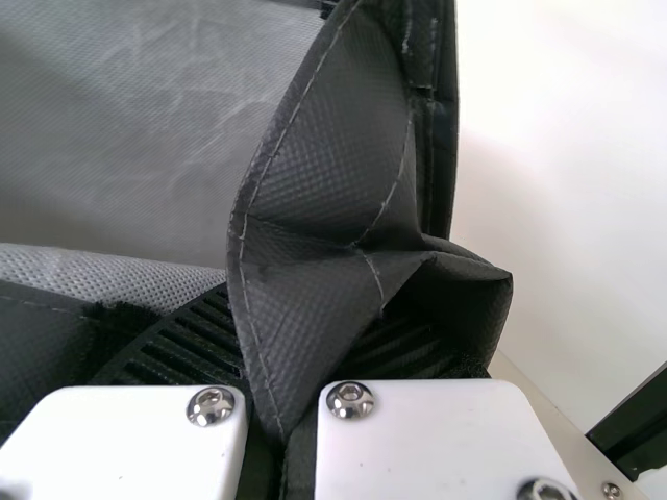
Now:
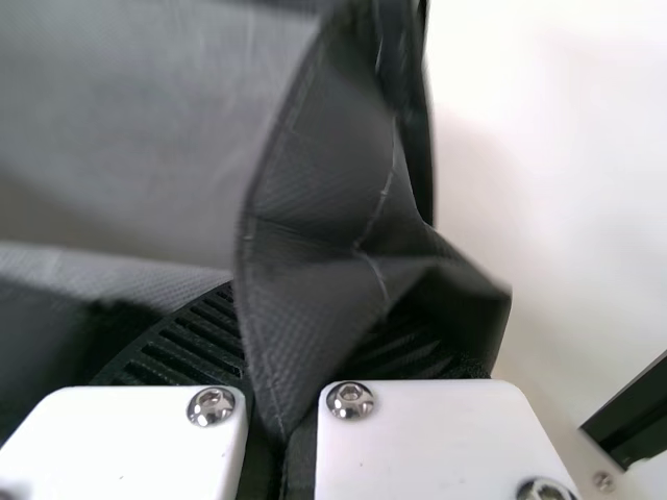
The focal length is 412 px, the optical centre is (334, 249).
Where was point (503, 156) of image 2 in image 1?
[505, 152]
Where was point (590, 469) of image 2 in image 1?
[596, 478]
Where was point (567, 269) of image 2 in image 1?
[571, 269]
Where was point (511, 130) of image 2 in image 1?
[512, 125]
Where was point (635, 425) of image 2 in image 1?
[643, 433]
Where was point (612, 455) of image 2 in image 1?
[618, 465]
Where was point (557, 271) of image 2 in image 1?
[560, 271]
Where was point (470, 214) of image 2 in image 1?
[471, 212]
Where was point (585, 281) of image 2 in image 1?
[590, 282]
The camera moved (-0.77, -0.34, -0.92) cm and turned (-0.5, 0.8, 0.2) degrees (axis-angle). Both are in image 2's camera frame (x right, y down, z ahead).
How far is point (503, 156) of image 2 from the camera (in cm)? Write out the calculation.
Same point in image 1: (505, 152)
Lens distortion: small
With the camera's turn undone = (505, 152) rotated by (0.5, -0.8, -0.2) degrees = (498, 148)
Shift in y = 148 - 156 = -8 px, too small to triangulate
Estimated depth ≈ 30.1 cm
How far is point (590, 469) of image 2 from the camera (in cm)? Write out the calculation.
Same point in image 1: (596, 478)
Lens distortion: small
With the camera's turn undone = (596, 478) rotated by (0.5, -0.8, -0.2) degrees = (588, 470)
Shift in x = 588 - 590 = -2 px, too small to triangulate
Estimated depth ≈ 32.3 cm
